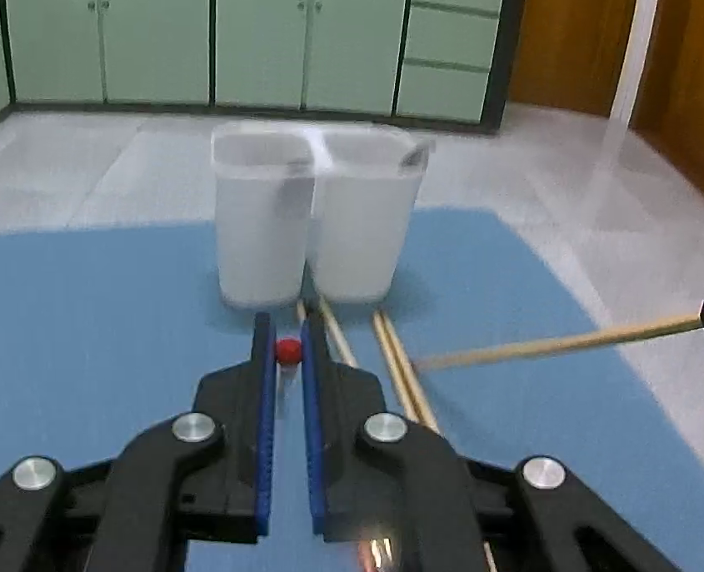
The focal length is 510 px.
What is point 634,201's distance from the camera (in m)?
1.768

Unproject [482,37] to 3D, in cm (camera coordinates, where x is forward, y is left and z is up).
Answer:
(176.5, -53.1, 93.0)

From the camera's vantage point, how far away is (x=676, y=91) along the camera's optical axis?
7.380 ft

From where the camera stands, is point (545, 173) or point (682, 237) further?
point (545, 173)

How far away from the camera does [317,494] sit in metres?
0.075

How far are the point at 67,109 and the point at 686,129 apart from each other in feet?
9.920

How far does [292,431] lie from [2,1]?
2164 mm

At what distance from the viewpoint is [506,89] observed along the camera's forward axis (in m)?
1.914

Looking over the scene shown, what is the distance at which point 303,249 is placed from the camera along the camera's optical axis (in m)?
0.375

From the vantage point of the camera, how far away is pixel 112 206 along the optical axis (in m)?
1.348

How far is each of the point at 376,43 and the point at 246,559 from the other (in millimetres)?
1857

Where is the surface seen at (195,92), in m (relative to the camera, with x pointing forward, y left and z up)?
(1.850, 0.613, 0.757)

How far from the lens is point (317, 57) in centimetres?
179.2

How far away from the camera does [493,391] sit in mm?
358

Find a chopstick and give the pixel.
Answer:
(287, 350)

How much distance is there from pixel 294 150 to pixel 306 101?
1.670 m

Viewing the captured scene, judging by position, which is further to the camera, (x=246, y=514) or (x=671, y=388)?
(x=671, y=388)

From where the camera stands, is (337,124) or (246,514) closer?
(246,514)
